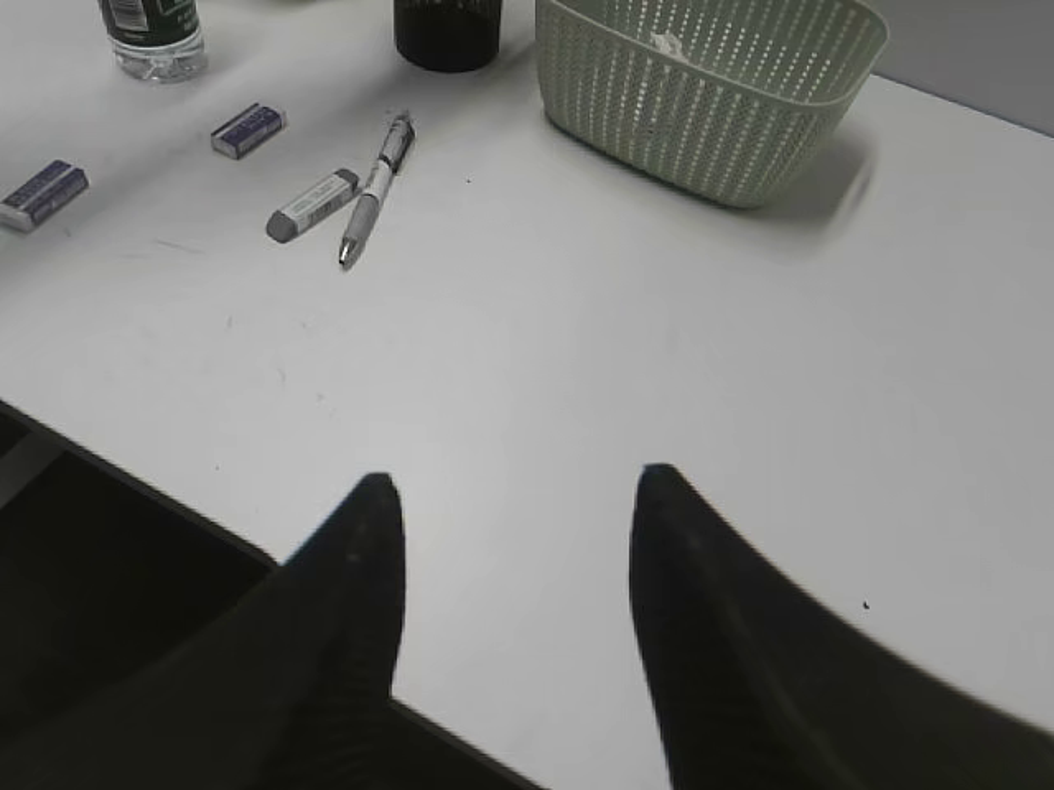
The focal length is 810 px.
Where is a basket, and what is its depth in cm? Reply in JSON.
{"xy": [718, 97], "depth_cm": 45.6}
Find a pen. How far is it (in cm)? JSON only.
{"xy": [401, 135], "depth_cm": 52.3}
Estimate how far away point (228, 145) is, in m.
0.495
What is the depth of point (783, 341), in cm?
44.8
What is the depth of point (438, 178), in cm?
51.0
